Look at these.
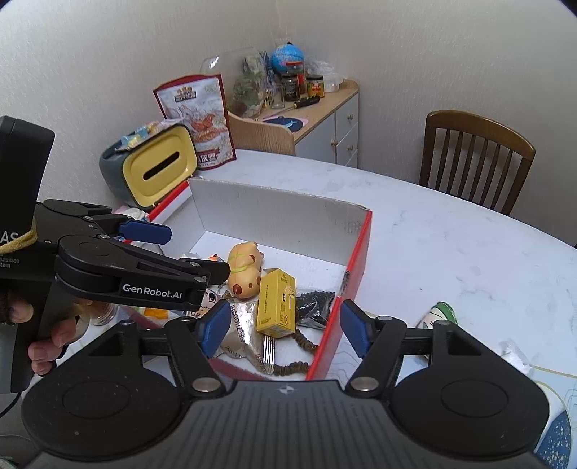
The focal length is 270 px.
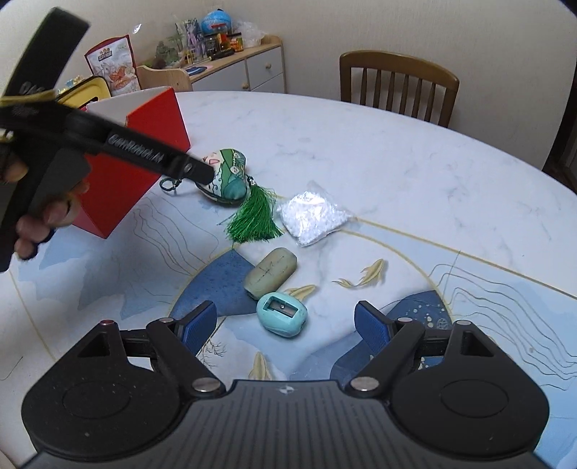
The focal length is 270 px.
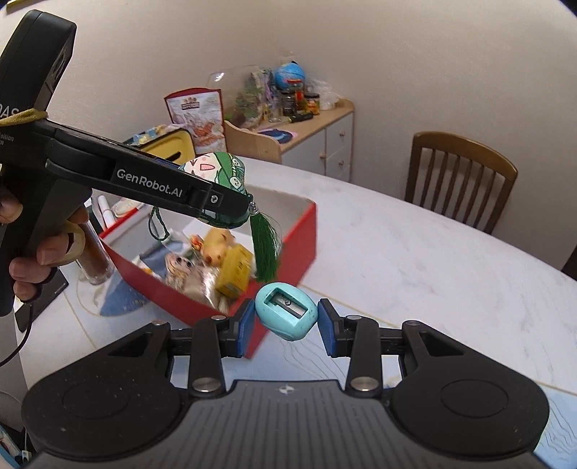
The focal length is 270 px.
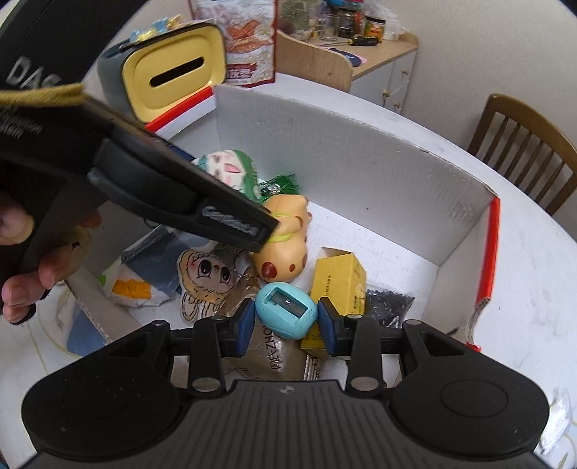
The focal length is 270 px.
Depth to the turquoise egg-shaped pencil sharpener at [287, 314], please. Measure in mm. 132
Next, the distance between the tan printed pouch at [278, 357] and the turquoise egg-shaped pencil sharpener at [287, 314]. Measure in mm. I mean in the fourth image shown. 50
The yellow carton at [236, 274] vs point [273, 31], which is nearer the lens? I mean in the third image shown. yellow carton at [236, 274]
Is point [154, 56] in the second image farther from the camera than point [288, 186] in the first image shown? yes
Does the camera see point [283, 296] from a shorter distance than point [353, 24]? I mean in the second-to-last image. yes
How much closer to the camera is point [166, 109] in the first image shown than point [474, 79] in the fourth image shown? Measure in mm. 117
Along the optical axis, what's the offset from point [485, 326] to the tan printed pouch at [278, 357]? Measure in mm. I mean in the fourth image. -40
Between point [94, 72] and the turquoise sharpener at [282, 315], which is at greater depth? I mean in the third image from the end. point [94, 72]
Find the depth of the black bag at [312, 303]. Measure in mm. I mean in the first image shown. 306
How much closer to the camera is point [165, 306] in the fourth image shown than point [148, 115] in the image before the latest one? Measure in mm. 452
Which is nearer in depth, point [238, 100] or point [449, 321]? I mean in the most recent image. point [449, 321]
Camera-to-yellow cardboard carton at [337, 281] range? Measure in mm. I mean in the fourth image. 176
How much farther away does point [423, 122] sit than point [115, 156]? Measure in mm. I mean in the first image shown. 473
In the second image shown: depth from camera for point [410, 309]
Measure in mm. 200
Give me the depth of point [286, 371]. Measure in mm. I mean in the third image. 303
